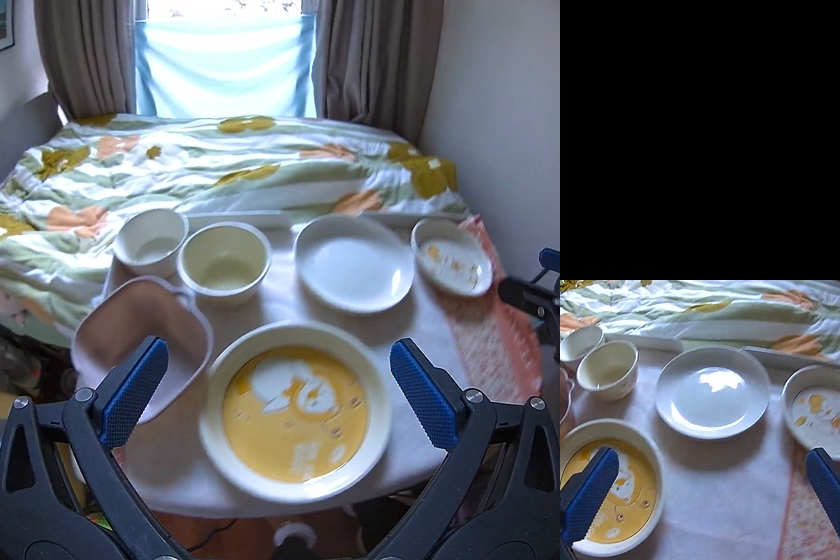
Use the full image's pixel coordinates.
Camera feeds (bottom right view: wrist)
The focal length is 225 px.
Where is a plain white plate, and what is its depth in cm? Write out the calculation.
Pixel: (712, 393)
Edges: (655, 392), (769, 392)
Size in pixels = 769 - 655 = 114 px
True size: about 18.4 cm
Depth = focal length * true size / size in pixels = 225 * 18.4 / 114 = 36.3 cm
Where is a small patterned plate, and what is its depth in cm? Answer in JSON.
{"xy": [830, 413], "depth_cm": 33.7}
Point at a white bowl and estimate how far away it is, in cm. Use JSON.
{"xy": [580, 343], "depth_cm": 45.0}
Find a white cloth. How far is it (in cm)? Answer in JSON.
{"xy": [728, 510], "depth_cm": 25.6}
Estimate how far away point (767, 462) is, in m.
0.30
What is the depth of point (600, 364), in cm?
39.0
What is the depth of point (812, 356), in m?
0.67
